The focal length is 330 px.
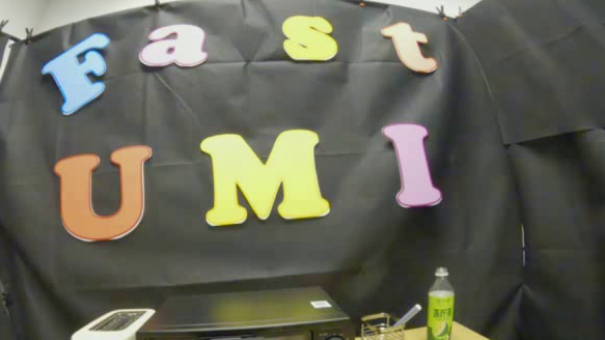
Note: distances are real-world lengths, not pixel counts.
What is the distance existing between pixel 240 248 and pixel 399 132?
2.075ft

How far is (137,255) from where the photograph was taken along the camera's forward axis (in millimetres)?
807

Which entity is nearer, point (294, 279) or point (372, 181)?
point (294, 279)

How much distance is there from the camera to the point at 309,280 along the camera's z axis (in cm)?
85.6

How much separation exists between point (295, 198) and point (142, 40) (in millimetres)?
857

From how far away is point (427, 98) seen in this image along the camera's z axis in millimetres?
1075

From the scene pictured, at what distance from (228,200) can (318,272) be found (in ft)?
1.096

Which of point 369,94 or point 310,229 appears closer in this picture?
point 310,229

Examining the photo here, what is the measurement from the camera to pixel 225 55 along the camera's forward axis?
3.469ft

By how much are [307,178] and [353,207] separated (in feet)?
0.524

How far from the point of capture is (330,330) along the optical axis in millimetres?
426

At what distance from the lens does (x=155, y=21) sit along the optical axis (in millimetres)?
1076

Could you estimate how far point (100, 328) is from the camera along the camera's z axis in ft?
1.518

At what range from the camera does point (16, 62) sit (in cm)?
90.5

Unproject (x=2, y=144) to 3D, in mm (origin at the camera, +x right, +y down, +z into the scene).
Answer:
(-978, -196, 792)

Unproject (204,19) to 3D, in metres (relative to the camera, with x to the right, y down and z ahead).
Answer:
(-0.321, -0.685, 1.103)

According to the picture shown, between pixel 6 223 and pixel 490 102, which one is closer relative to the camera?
pixel 6 223

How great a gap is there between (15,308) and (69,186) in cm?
50.9

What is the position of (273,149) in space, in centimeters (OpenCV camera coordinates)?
(-8.2, -6.9, 97.7)

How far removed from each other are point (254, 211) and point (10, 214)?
0.787 meters

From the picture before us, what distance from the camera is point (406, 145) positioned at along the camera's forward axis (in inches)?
39.95
